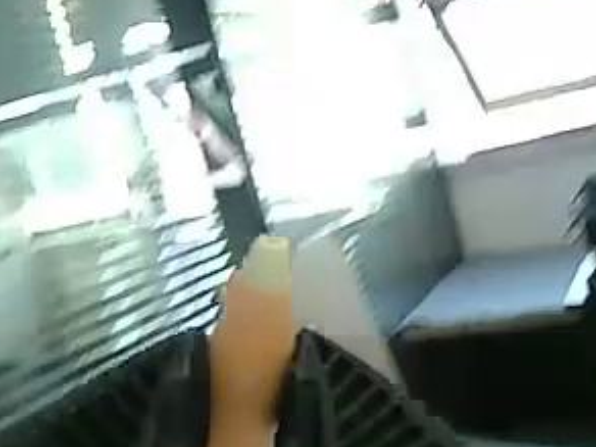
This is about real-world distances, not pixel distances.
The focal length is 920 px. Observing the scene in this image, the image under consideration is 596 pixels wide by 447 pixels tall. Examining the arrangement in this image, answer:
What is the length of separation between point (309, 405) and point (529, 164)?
198.3cm

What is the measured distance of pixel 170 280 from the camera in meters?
1.229

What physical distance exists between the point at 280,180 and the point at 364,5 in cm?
59.5

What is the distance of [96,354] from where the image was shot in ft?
3.576

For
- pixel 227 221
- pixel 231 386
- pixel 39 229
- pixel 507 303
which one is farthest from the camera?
pixel 507 303

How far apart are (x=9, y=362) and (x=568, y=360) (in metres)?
1.002

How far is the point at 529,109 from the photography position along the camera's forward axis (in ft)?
6.767

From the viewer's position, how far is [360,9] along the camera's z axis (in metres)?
1.897

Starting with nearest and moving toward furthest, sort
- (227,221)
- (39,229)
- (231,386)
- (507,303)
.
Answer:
1. (231,386)
2. (39,229)
3. (227,221)
4. (507,303)

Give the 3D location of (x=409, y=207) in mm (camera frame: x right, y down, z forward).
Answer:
(231, -34, 1912)

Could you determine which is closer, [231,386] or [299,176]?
[231,386]

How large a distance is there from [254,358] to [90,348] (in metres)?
0.986

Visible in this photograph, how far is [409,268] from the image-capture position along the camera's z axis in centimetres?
184.9

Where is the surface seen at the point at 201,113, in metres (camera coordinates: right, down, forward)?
(-0.143, -0.162, 1.345)

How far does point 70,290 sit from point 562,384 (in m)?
0.935

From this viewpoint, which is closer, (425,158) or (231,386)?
(231,386)

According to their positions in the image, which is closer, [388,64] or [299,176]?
[299,176]

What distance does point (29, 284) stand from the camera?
101.9 cm

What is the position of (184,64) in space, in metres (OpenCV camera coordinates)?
(-0.165, -0.232, 1.329)

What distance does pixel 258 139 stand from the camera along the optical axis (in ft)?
4.770

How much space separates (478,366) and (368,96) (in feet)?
1.875

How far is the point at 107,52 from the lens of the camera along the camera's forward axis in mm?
1184

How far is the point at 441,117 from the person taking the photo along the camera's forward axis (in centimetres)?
212.7
